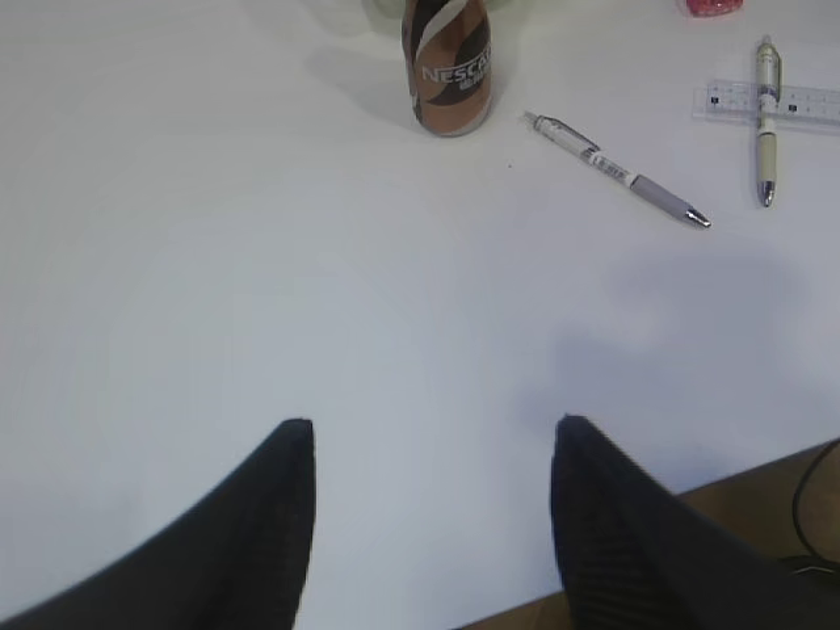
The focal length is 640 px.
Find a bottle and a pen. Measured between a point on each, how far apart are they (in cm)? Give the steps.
Bottle: at (444, 32), depth: about 38.9 cm
Pen: at (558, 131), depth: about 45.2 cm
Offset in the image plane: about 9.3 cm
Depth offset = 45.2 - 38.9 = 6.3 cm
Distance = sqrt(offset in the image plane^2 + depth offset^2) = sqrt(9.3^2 + 6.3^2) = 11.2 cm
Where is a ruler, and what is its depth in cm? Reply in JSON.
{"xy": [727, 101], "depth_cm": 45.0}
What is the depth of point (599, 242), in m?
0.418
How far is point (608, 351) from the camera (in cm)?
38.6
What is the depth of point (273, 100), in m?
0.504
